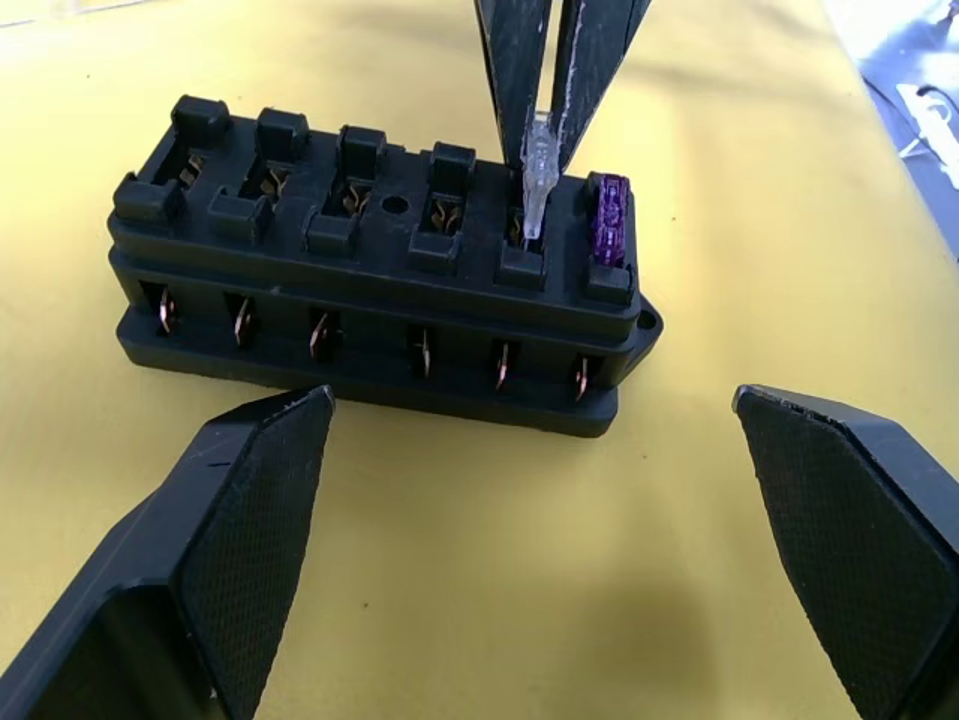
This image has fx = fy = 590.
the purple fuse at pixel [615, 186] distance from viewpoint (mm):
105
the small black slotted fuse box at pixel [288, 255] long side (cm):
10.1
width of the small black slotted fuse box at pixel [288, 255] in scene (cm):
4.8
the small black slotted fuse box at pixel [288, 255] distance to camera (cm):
9.5
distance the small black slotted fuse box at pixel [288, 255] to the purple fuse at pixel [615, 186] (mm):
58
